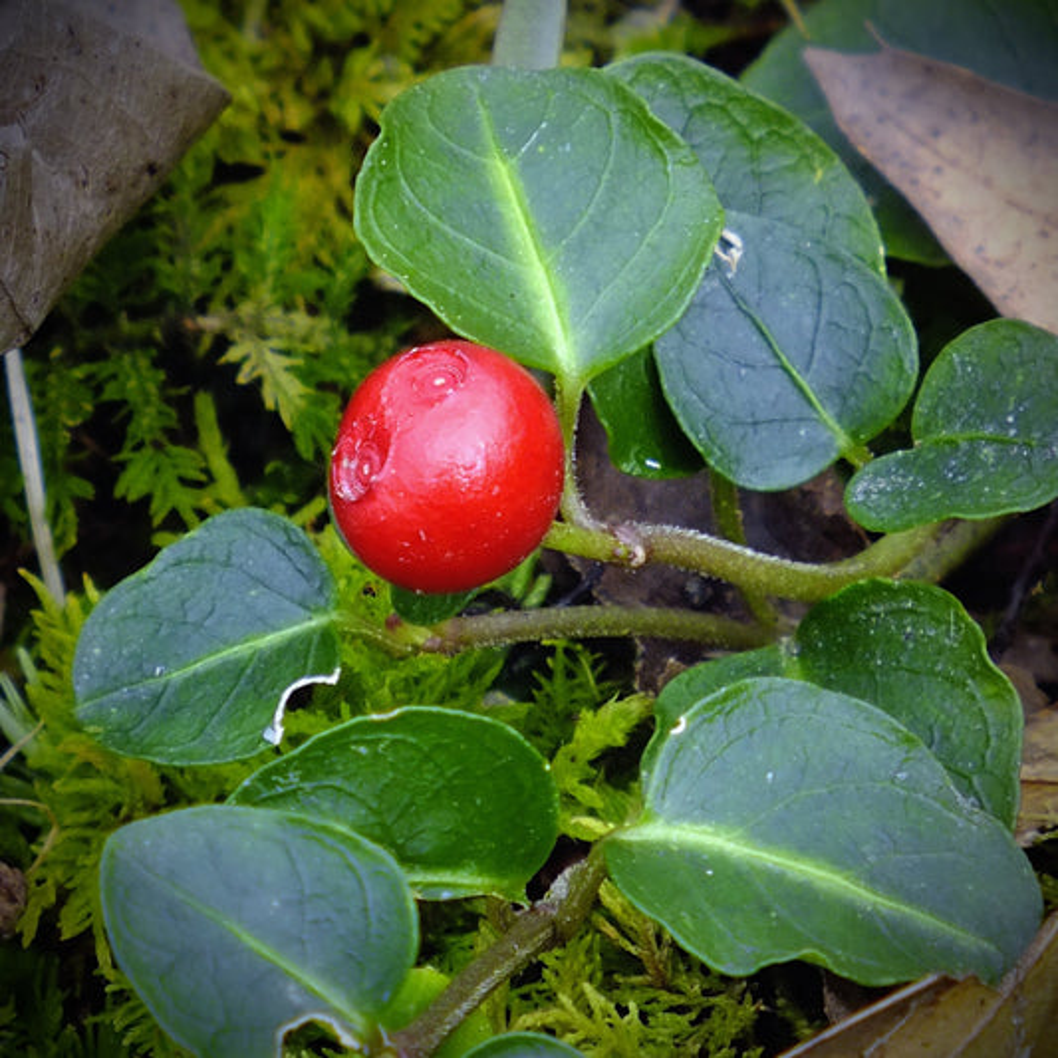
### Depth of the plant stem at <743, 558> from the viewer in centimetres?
6.8 centimeters.

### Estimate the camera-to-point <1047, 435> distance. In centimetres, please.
6.4 centimeters.

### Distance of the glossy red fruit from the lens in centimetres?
Approximately 5.6 centimeters.

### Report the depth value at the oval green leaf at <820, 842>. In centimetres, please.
The camera is 5.8 centimeters from the oval green leaf at <820, 842>.

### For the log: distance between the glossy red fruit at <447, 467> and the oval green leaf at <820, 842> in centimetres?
They're about 1.9 centimeters apart.

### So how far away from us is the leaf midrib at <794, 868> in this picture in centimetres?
I'd estimate 5.8 centimeters.

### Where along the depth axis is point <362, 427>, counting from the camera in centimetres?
Roughly 5.7 centimeters.

